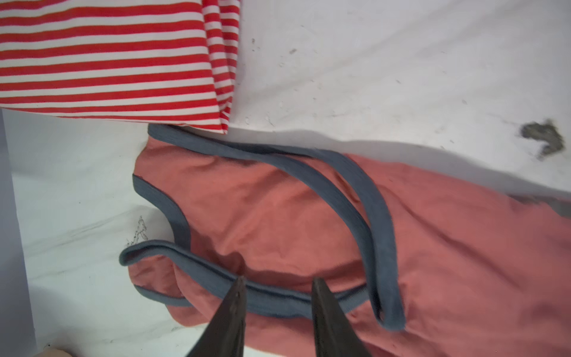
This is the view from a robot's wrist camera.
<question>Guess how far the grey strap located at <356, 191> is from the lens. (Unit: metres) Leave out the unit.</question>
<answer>0.155</answer>
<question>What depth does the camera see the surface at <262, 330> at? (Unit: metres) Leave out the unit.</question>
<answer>0.189</answer>
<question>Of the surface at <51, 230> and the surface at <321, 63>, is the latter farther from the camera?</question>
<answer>No</answer>
